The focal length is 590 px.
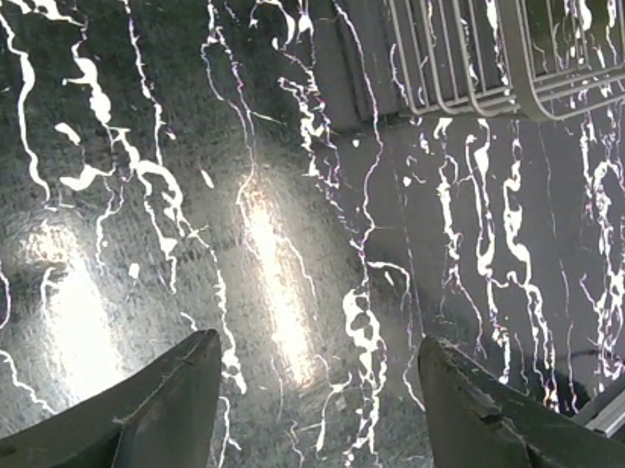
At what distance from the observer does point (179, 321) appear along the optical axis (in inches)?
11.69

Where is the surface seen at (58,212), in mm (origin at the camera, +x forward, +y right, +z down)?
(263, -111, -9)

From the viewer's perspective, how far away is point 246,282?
320 mm

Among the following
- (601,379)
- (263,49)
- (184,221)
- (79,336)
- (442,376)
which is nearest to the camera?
(442,376)

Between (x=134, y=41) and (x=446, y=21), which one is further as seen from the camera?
(x=446, y=21)

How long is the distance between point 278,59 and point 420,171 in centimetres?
12.6

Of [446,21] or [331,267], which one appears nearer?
[331,267]

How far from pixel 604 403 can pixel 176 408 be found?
0.57 meters

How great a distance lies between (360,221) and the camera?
1.205 ft

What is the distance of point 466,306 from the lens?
0.43 metres

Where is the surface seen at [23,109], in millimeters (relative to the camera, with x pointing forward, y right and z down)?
(255, -122, -52)

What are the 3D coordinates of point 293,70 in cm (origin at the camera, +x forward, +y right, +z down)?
(33.6, -1.0, -9.1)

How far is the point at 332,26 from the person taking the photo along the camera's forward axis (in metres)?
0.35

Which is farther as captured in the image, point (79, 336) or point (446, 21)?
point (446, 21)

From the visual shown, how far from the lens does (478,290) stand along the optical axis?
438 mm

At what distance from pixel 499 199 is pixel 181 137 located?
0.26 meters

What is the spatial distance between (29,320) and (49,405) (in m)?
0.04

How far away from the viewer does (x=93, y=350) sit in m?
0.27

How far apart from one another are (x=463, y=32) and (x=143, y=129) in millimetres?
248

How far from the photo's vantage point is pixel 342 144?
1.171ft

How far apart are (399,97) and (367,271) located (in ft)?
0.38

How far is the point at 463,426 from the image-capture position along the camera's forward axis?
10.4 centimetres

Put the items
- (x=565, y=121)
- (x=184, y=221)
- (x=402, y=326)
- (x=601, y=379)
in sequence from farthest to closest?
(x=601, y=379)
(x=565, y=121)
(x=402, y=326)
(x=184, y=221)
